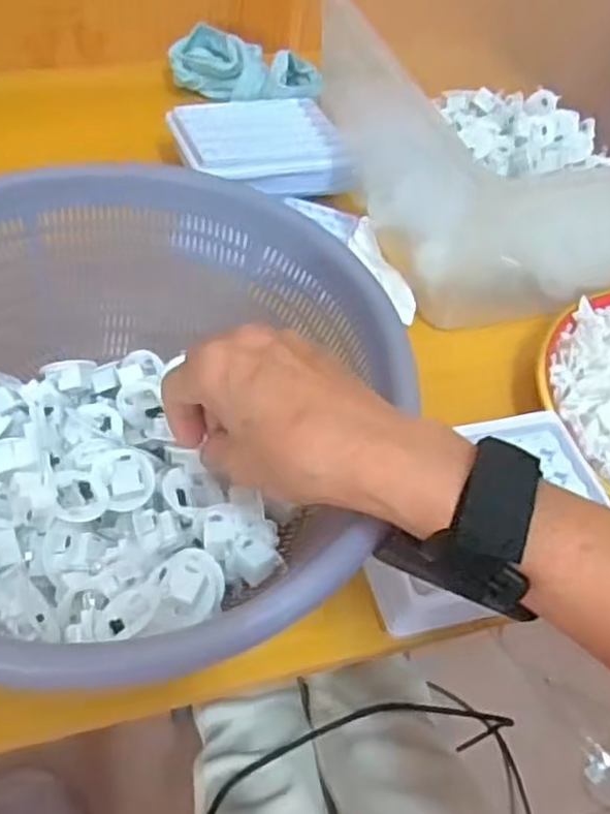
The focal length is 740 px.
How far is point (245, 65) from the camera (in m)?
0.64
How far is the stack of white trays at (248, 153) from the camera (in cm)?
58.8
